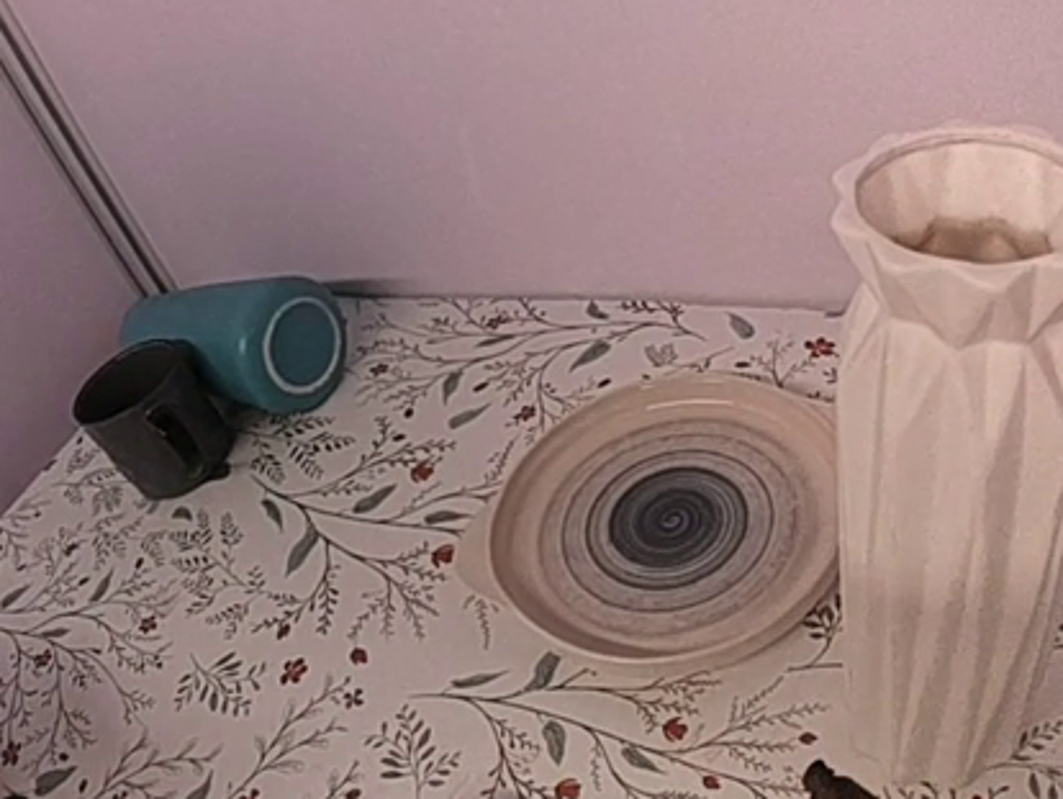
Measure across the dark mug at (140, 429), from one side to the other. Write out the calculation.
Actual size ≈ 8.4 cm
Opposite edges: (102, 449), (207, 395)
Size in pixels = √((207 - 102)² + (449 - 395)²) = 118 px
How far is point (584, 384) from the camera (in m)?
0.55
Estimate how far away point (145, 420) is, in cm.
57.3
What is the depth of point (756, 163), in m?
0.47
